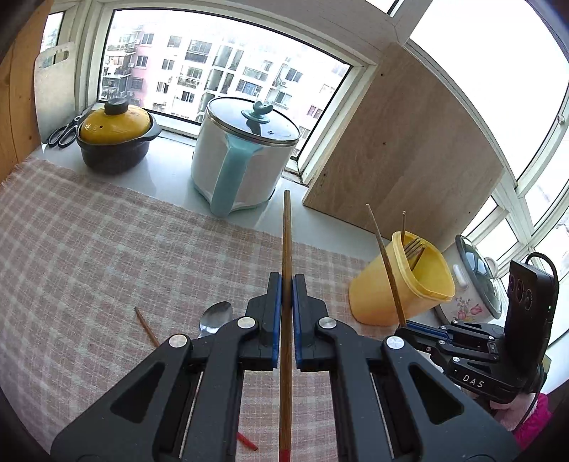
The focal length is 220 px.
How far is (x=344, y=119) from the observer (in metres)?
0.396

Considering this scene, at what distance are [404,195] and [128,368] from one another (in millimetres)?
605

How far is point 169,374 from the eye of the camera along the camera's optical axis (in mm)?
49

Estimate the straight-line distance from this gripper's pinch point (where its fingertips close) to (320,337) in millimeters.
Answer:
57

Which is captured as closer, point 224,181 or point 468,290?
point 224,181

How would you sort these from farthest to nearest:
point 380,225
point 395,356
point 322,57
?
point 380,225
point 322,57
point 395,356

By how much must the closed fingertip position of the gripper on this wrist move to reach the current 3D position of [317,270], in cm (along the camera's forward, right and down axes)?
(24.2, 5.6, 4.6)

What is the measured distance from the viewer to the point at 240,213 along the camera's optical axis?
1.267 feet

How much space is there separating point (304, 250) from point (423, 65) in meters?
0.450

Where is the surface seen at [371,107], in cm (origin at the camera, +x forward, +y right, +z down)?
(35.3, 16.5, -22.3)

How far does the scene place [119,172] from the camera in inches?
12.21

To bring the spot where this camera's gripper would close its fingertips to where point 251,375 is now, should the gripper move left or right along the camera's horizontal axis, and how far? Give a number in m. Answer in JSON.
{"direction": "left", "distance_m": 0.041}

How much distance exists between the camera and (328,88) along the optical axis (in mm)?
427

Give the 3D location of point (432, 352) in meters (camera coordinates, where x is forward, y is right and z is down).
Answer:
(0.131, 0.126, 0.109)

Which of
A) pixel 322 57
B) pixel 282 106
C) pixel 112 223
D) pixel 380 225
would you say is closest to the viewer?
pixel 112 223

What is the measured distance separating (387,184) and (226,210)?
35.6 cm

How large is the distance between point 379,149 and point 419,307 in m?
0.312

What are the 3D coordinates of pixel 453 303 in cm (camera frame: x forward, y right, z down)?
(38.2, 40.0, 18.7)

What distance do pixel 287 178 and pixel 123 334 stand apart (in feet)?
1.537

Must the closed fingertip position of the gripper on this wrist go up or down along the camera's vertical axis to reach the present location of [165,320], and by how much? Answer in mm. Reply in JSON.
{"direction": "down", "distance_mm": 80}

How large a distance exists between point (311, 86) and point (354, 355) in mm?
513

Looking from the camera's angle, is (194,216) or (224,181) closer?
(224,181)

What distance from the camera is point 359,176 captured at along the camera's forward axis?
443 mm

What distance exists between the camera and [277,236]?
0.382 metres

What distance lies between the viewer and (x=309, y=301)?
95 millimetres

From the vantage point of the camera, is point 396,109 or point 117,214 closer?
point 117,214

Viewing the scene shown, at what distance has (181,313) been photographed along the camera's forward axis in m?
0.229
